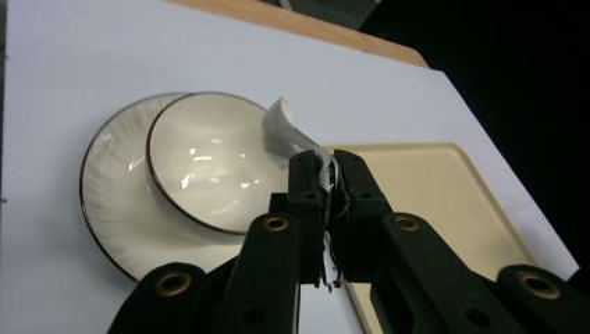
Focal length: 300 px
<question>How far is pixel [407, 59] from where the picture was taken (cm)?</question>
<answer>71.5 cm</answer>
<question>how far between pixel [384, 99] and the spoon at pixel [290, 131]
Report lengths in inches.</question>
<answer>16.0 in</answer>
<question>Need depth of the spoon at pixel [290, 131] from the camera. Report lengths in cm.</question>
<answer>15.8 cm</answer>
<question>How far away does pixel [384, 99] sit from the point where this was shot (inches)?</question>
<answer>20.5 in</answer>
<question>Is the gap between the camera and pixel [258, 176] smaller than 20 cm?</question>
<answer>no</answer>
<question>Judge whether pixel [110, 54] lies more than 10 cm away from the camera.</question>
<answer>yes</answer>
